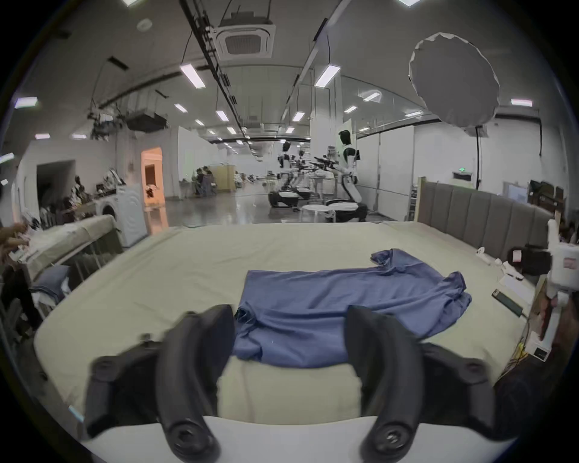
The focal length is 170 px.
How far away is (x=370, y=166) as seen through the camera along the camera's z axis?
136.88 inches

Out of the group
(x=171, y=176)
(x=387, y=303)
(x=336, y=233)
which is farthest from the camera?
(x=171, y=176)

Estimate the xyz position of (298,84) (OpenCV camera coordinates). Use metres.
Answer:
(0.322, -5.460, 4.771)

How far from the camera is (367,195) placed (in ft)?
12.349

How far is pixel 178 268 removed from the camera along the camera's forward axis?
0.518m

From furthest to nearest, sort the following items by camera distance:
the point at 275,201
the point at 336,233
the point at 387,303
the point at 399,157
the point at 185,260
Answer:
the point at 275,201
the point at 399,157
the point at 336,233
the point at 185,260
the point at 387,303

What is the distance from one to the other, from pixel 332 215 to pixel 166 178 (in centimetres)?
704.6

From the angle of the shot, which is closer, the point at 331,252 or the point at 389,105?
the point at 331,252

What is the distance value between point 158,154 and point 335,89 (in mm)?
7556

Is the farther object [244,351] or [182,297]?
[182,297]

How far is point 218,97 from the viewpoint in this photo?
577.6 centimetres

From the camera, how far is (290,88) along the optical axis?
18.886ft

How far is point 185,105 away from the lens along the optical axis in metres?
5.697

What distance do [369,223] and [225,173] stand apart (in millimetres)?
7377

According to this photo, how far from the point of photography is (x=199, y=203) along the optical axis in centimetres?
508.8

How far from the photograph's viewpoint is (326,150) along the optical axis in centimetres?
569.7

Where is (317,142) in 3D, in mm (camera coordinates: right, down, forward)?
(1029, -3263, 5633)

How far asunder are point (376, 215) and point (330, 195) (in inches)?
100.53

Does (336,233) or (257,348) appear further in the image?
(336,233)

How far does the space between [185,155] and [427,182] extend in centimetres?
800.4

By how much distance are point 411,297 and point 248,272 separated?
0.488m

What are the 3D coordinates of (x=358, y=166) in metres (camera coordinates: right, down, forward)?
(1.787, -1.716, 4.044)

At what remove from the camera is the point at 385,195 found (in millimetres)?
3101
